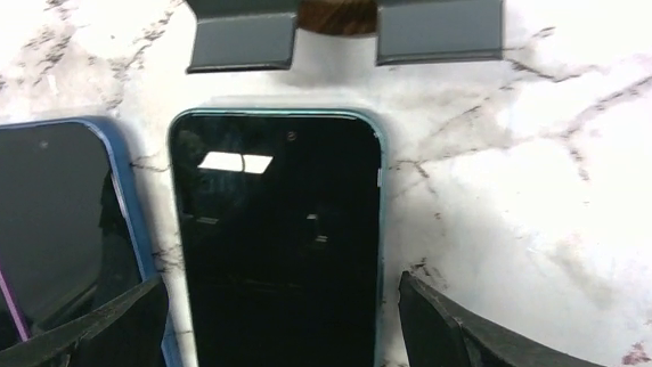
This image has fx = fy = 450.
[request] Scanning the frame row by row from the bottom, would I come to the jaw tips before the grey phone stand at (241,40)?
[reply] Yes.
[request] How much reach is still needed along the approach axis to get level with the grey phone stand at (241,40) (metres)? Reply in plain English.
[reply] The remaining forward travel before the fingers are even with the grey phone stand at (241,40) is 0.017 m.
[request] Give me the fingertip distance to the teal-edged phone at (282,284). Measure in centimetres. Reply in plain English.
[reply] The teal-edged phone at (282,284) lies roughly 0.4 cm from the fingertips.
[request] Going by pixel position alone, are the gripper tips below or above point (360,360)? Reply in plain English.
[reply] In the photo, the gripper tips are above point (360,360).
